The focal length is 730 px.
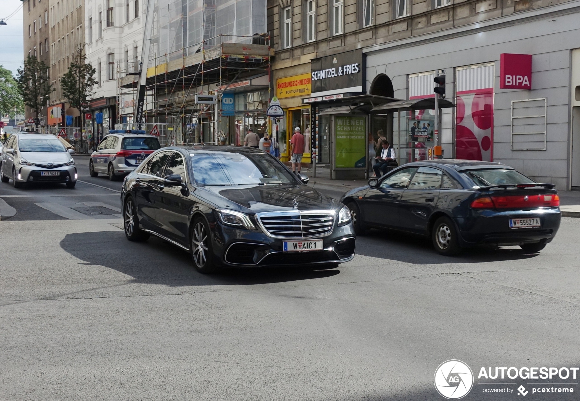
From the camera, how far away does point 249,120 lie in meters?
39.0

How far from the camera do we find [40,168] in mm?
21266

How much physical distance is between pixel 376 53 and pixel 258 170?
1957 centimetres

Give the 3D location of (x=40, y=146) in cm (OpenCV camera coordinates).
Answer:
(-763, -164, 2244)

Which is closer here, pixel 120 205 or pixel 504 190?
pixel 504 190

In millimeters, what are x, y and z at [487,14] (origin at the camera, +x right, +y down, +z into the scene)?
(6018, -5650, 22344)

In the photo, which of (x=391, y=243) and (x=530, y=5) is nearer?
(x=391, y=243)

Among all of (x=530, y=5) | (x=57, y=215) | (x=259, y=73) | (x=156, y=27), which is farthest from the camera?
(x=156, y=27)

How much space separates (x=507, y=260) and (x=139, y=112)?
3467cm

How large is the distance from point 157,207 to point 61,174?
12.6 m

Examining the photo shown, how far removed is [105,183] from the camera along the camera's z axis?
2448cm

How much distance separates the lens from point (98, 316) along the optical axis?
639 centimetres

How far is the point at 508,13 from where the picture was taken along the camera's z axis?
21625 mm

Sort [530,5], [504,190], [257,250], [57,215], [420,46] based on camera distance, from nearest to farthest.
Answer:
[257,250], [504,190], [57,215], [530,5], [420,46]

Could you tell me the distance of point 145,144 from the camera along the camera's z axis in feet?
82.8

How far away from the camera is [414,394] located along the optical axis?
4430mm

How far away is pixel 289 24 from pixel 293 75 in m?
2.40

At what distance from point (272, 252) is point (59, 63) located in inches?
2930

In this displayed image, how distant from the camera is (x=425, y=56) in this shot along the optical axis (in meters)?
25.4

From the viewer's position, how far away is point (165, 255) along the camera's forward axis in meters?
9.95

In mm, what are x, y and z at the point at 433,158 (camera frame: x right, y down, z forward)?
(4268, -1258, 21812)

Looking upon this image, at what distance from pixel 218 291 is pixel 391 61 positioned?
2117 centimetres

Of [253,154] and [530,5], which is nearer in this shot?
[253,154]
